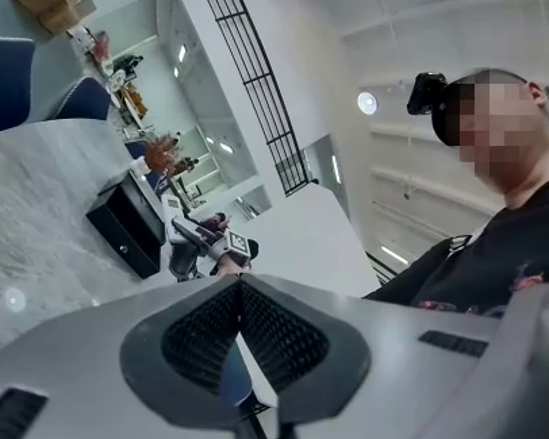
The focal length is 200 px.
(1) How far are the spot at [125, 42] and the spot at [141, 285] from each other?
a) 11.8 feet
b) 21.1 feet
Solution: b
(2) How far are the spot at [354, 147] and the spot at [110, 165] from each other?
a) 8.2 feet
b) 5.2 feet
c) 19.7 feet
d) 12.7 feet
Solution: c
(3) How far are the spot at [277, 95] and the spot at [350, 110] from each other?
a) 7.2 feet
b) 15.7 feet
Solution: a
(4) The spot at [110, 165] and the spot at [354, 147]: which one is nearer to the camera?
a) the spot at [354, 147]
b) the spot at [110, 165]
Solution: b
(5) What's the range from the camera to the spot at [141, 285]?
a) 0.7 feet
b) 1.5 feet
Solution: b
(6) Give the depth of the spot at [350, 110] relative to the camera.
a) 62.1 feet
b) 39.5 feet
c) 25.2 feet
d) 16.0 feet
Solution: d
(7) I need to know if the spot at [222, 37] is closer than 20 feet to the camera.
a) Yes
b) No
Solution: a
